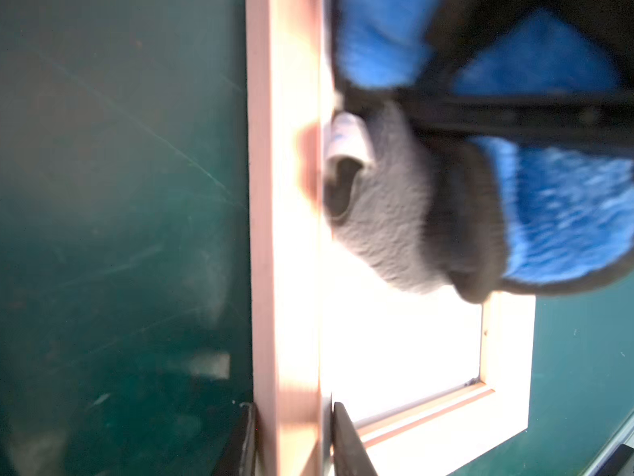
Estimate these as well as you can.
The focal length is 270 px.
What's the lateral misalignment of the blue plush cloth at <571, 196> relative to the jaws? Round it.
To be in line with the blue plush cloth at <571, 196>, the fingertips should slide 6 centimetres right.
